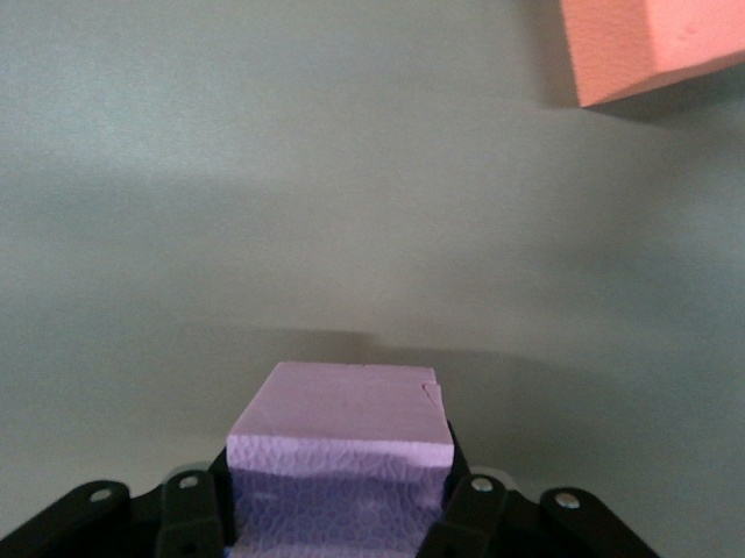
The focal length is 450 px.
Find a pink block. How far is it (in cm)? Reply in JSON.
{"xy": [632, 47], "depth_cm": 16.3}
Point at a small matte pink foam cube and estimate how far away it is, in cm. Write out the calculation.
Position in the image: (340, 448)
Edges: (228, 460), (452, 460)
Size in the image = 452 - 228 = 224 px
Real size ≈ 5.8 cm
Depth = focal length · real size / size in the image = 450 · 5.8 / 224 = 11.7 cm
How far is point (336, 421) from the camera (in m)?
0.125
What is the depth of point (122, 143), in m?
0.218
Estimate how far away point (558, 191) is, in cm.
21.9
